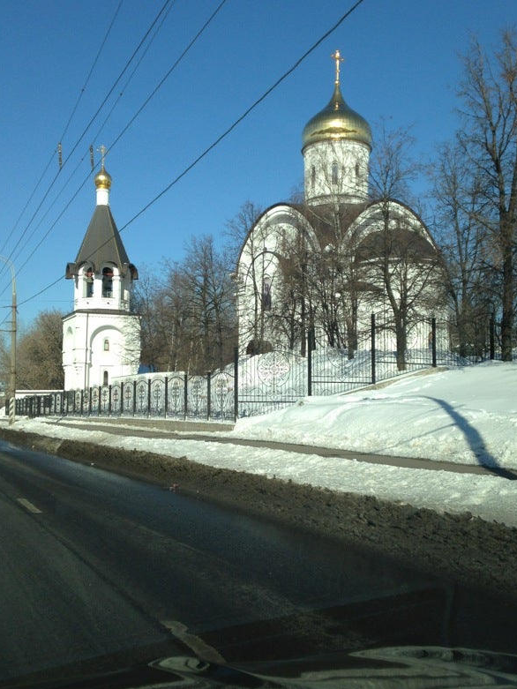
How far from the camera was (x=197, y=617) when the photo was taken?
5520mm

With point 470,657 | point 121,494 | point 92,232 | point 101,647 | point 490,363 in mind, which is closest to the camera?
point 470,657

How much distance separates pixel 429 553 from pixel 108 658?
3898mm

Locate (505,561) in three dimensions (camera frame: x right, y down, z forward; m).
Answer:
(2.27, 1.99, 6.97)

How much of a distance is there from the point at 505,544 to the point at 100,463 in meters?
13.5

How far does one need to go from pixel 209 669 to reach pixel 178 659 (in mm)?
319

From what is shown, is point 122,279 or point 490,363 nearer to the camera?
point 490,363

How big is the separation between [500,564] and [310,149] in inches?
1775

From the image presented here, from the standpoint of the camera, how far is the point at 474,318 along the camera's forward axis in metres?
30.1

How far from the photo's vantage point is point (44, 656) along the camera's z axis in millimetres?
4641

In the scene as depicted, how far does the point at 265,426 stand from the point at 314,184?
23.7 meters

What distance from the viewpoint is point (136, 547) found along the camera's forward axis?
8088mm

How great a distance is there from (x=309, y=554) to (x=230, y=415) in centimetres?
1896

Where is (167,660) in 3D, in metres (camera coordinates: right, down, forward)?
(-0.46, 1.59, 3.85)

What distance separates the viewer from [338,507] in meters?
10.2

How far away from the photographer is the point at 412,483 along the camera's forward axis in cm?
1170

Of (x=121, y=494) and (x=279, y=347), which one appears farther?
(x=279, y=347)

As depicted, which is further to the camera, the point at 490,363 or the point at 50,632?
the point at 490,363

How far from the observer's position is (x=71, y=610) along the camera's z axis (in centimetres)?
569

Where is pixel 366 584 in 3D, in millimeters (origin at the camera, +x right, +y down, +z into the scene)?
(921, 2045, 6487)

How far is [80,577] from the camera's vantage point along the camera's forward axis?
674 centimetres

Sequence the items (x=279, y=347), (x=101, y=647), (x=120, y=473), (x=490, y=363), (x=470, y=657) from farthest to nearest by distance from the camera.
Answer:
(x=279, y=347) → (x=490, y=363) → (x=120, y=473) → (x=101, y=647) → (x=470, y=657)

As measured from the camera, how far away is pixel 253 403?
26.1 metres
